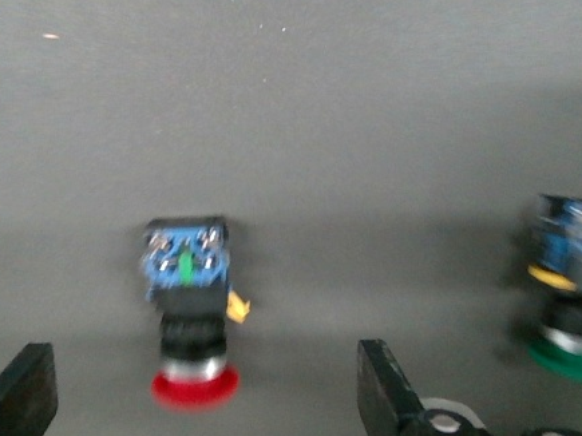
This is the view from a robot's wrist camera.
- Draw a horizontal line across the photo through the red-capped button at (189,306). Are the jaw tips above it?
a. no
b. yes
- a
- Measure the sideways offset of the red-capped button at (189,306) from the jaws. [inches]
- Left 0.4 inches.
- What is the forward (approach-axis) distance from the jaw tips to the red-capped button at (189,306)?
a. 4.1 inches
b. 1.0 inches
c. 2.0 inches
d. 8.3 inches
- c
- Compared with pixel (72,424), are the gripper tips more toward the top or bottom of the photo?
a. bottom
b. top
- b
